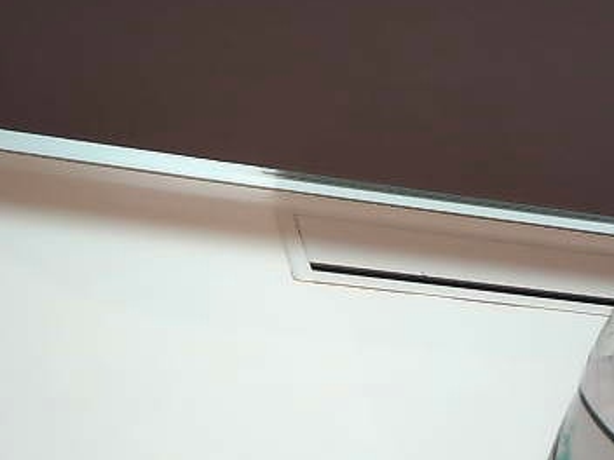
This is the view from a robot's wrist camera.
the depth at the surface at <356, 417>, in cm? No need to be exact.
The depth is 41 centimeters.

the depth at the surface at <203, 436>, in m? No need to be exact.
Its depth is about 0.38 meters.

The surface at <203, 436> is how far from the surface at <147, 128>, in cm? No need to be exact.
Best guess: 34 centimeters.

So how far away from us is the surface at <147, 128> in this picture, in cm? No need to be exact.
Roughly 65 centimeters from the viewpoint.

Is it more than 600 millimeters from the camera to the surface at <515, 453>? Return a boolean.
False

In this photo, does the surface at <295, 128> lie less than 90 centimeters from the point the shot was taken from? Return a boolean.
True

